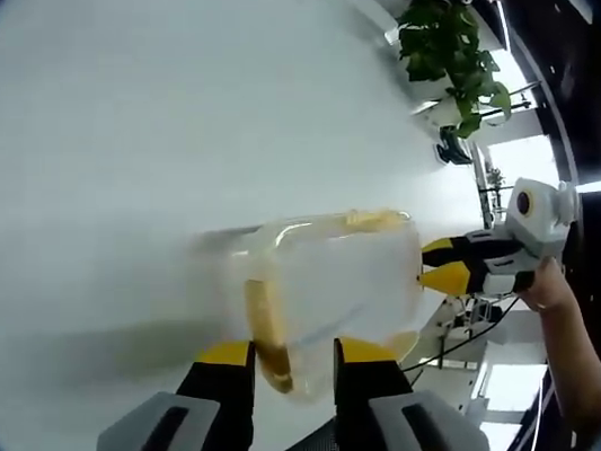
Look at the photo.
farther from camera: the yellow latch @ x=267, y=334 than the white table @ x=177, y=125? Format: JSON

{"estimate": false}

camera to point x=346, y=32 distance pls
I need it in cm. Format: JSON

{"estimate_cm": 35.5}

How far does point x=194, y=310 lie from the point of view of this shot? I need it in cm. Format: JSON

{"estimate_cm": 14.5}

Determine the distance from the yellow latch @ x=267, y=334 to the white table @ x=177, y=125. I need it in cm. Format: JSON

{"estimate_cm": 15.4}

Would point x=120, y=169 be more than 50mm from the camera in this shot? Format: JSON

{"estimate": true}

